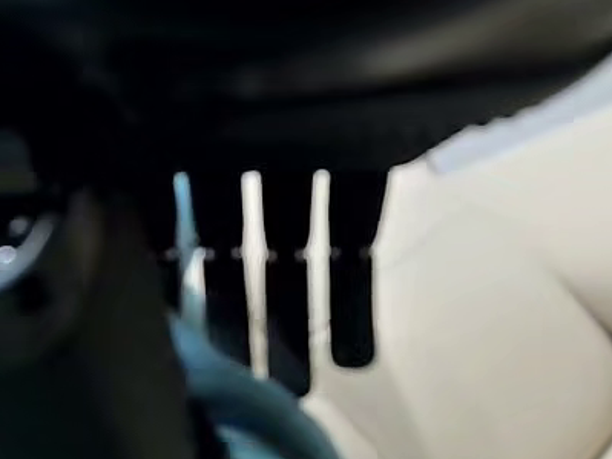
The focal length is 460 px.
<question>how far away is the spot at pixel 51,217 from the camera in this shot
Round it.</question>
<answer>Roughly 2 in.</answer>
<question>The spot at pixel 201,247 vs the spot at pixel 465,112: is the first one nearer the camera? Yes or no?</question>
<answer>No</answer>
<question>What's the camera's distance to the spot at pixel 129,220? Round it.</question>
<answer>About 3 in from the camera.</answer>
